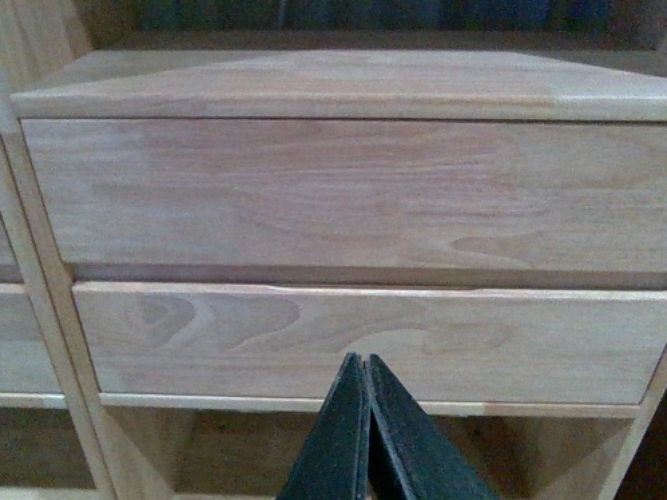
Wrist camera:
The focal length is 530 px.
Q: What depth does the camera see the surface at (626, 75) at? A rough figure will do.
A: approximately 18 inches
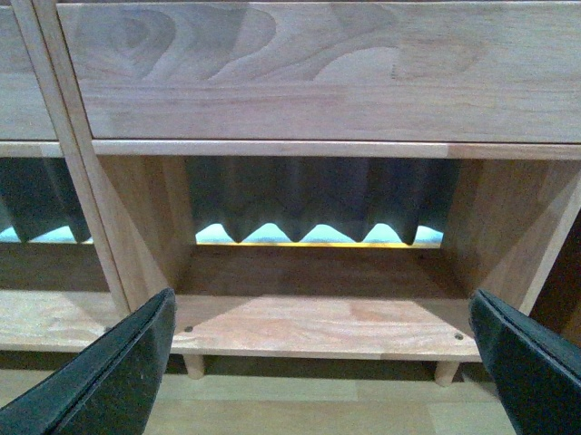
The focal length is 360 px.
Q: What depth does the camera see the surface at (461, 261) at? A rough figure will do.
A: approximately 28 inches
